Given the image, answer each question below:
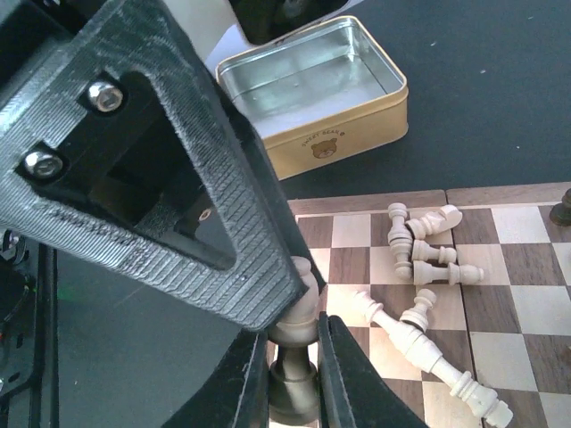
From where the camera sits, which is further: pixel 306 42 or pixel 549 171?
pixel 306 42

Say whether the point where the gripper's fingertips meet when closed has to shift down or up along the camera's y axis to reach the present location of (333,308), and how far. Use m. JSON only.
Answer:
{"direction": "down", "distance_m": 0.032}

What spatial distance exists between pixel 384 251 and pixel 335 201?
0.064 metres

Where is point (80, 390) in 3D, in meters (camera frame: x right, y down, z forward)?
(-0.167, 0.146, 0.286)

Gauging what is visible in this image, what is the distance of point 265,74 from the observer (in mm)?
467

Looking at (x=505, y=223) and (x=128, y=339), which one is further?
(x=128, y=339)

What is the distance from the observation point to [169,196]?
0.134 m

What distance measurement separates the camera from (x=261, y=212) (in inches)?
3.05

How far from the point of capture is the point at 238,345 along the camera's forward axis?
7.4cm

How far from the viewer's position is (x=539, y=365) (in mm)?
189

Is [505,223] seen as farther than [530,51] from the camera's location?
No

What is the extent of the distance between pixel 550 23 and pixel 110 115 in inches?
20.09

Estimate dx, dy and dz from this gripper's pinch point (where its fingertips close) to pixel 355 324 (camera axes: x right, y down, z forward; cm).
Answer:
(4.6, 3.9, 13.6)

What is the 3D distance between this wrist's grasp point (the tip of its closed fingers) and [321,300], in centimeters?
15.7

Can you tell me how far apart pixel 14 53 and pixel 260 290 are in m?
0.079

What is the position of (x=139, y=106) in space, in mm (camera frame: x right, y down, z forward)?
(-34, -26, 84)

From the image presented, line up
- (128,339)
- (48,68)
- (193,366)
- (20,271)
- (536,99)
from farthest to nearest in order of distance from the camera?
1. (20,271)
2. (536,99)
3. (128,339)
4. (193,366)
5. (48,68)

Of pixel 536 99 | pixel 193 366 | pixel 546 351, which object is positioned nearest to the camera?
pixel 546 351

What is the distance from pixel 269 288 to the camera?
76mm

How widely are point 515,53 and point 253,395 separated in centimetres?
46.7

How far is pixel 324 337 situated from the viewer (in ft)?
0.254

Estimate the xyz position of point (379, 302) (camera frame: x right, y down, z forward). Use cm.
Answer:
(6.6, 5.9, 23.5)

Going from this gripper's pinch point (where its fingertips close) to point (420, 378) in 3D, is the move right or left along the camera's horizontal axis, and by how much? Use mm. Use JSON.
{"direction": "right", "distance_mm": 78}

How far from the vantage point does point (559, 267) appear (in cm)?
21.6

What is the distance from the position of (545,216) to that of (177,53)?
0.264 meters

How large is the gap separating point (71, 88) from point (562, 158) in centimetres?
35.3

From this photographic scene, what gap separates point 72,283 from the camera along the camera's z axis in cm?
36.3
